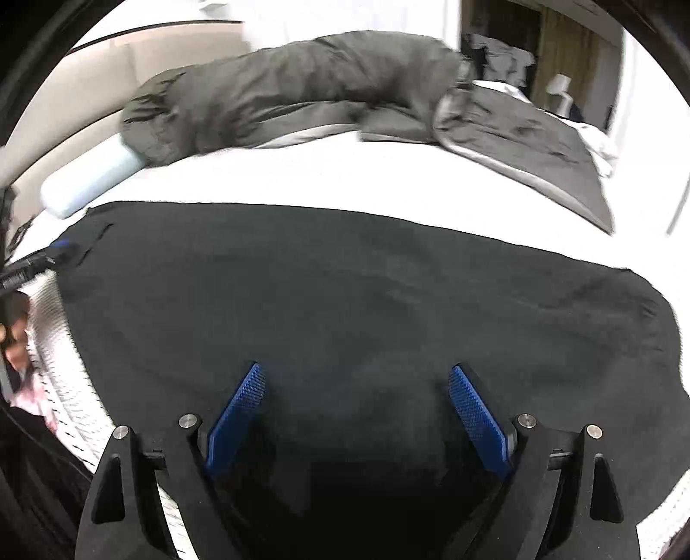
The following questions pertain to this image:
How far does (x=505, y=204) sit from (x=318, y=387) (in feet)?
1.28

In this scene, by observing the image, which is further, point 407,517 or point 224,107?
point 224,107

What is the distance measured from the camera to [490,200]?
357 mm

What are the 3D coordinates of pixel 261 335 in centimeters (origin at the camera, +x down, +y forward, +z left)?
(2.7, 16.4, 6.2)

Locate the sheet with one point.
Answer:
[345,172]

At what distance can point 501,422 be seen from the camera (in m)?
0.07

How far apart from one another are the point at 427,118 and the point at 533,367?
676mm

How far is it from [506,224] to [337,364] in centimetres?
30.6

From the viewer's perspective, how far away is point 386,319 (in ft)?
0.57

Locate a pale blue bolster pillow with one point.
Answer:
(86,181)

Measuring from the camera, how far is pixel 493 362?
0.492 feet

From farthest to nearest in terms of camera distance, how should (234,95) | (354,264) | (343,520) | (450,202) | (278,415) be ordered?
(234,95)
(450,202)
(354,264)
(278,415)
(343,520)

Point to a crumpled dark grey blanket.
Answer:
(328, 86)

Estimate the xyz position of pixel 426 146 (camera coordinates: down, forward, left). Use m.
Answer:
(-0.373, 0.565, -0.175)

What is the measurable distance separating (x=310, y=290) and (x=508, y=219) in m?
0.30

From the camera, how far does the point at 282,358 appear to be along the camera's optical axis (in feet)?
0.50

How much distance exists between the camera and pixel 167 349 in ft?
0.50

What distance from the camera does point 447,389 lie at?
0.458 ft

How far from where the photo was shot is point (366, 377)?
146mm

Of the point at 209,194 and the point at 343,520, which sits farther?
the point at 209,194
